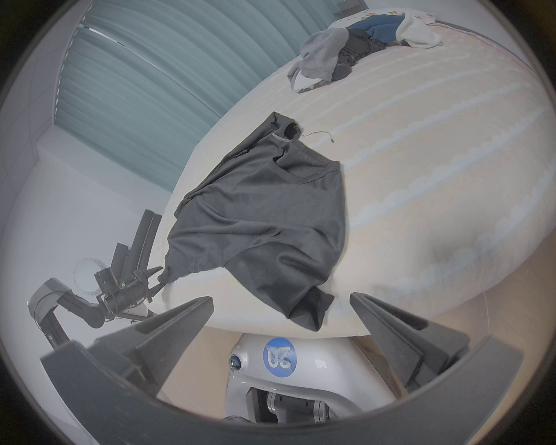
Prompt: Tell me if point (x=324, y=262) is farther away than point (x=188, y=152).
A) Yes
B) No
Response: B) No

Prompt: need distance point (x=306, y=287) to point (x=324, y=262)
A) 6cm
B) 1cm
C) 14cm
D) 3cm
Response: D) 3cm

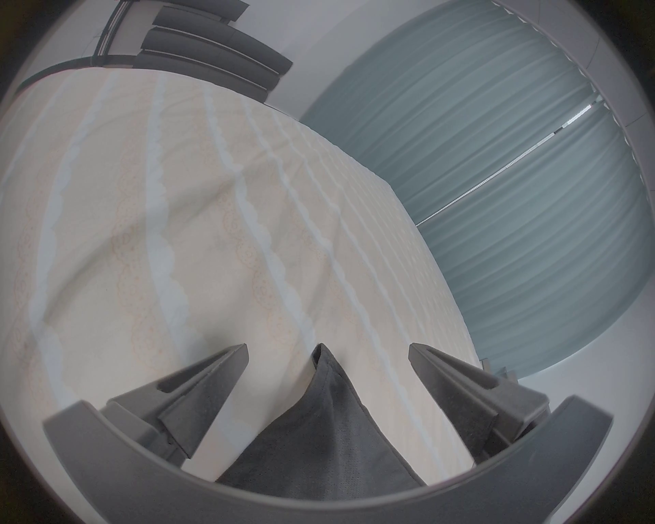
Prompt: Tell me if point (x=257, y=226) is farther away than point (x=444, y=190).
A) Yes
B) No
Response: B) No

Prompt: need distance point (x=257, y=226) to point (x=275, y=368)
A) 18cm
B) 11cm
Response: B) 11cm

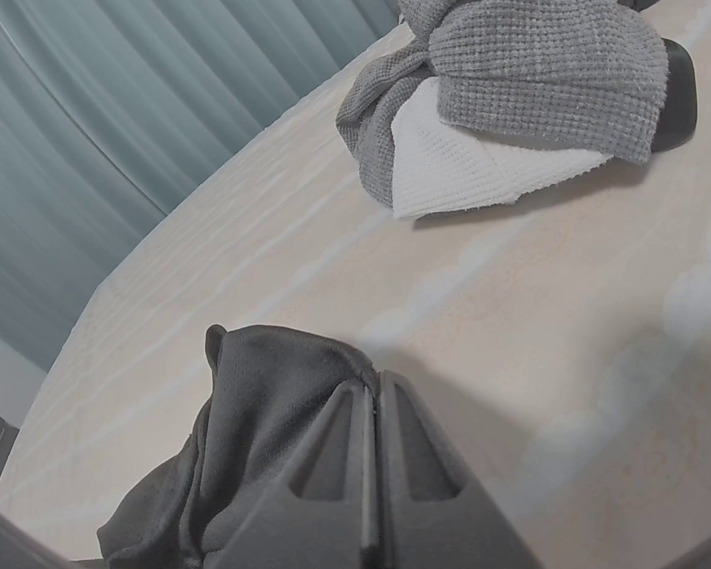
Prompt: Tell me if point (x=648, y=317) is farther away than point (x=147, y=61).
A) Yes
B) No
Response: B) No

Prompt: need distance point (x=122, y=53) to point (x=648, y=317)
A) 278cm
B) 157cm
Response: B) 157cm

